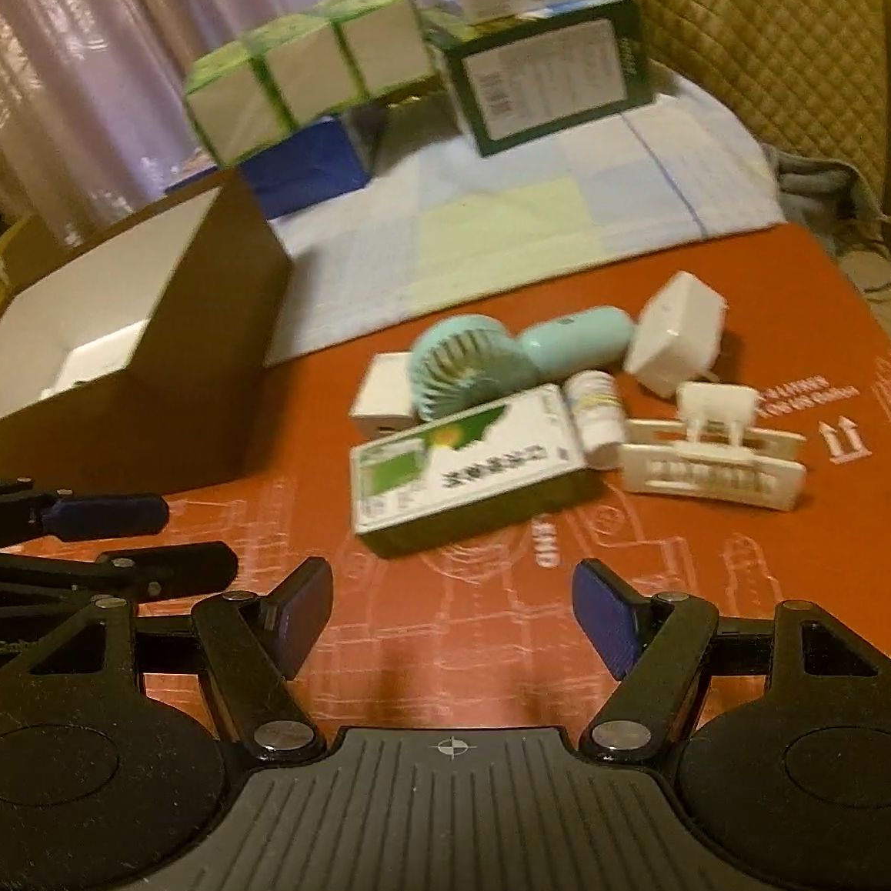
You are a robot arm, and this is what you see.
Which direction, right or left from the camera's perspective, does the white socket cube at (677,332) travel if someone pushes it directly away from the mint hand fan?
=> Right
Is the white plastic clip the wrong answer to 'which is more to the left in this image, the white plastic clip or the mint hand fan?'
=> Yes
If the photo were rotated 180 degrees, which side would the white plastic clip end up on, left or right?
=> Left
